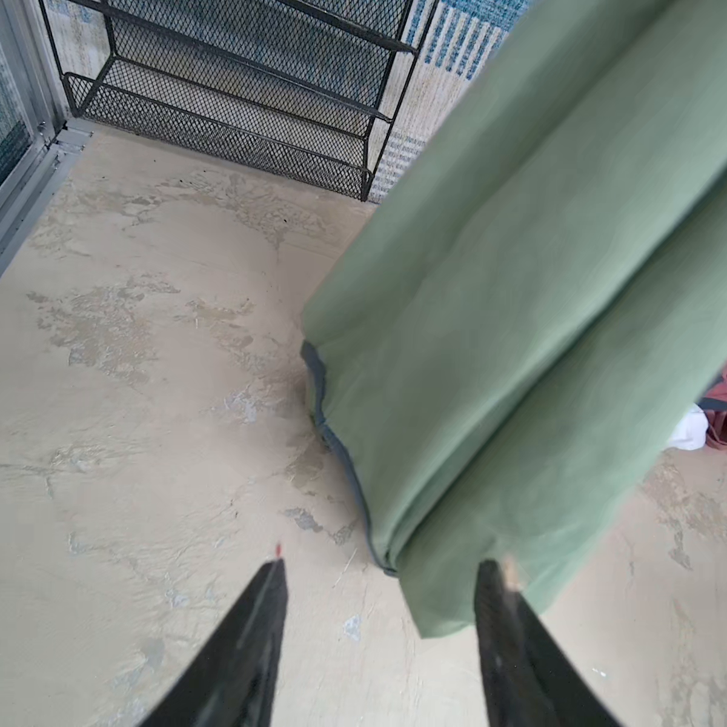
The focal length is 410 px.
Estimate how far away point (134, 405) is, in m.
0.39
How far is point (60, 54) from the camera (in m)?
0.48
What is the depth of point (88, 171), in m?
0.50
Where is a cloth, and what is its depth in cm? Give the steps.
Location: (687, 437)
Endpoints: (682, 449), (705, 411)
Size in pixels = sqrt((705 - 682)^2 + (449 - 411)^2) = 44 px
Real size ≈ 6.2 cm
Distance from the camera = focal length * real size / size in pixels = 410 * 6.2 / 44 = 57.8 cm
